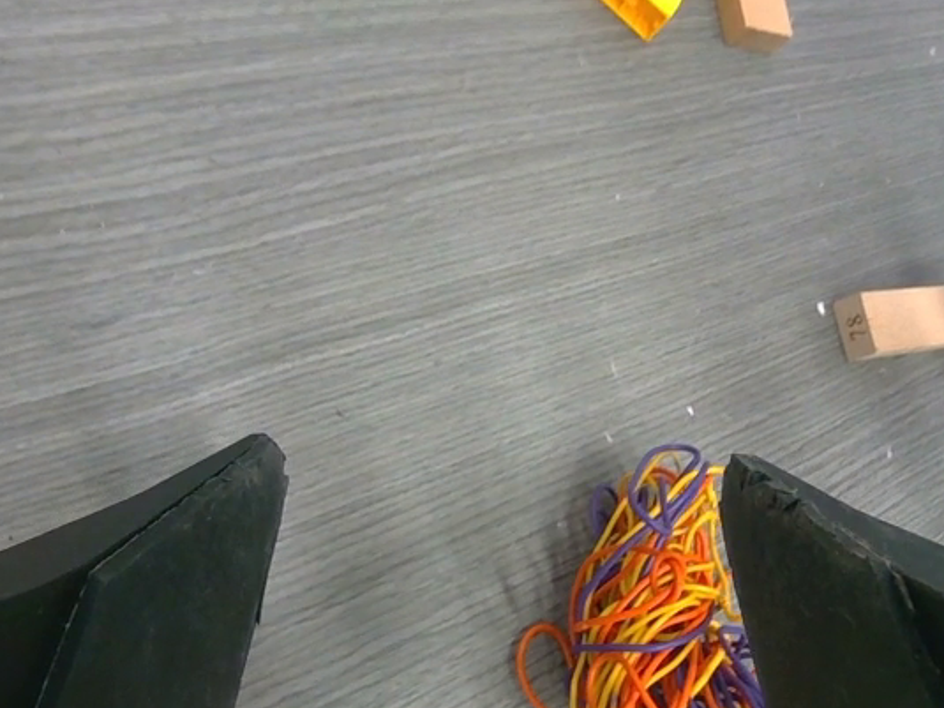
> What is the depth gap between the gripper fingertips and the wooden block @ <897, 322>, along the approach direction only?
12.1 centimeters
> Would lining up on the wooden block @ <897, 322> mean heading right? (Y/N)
Y
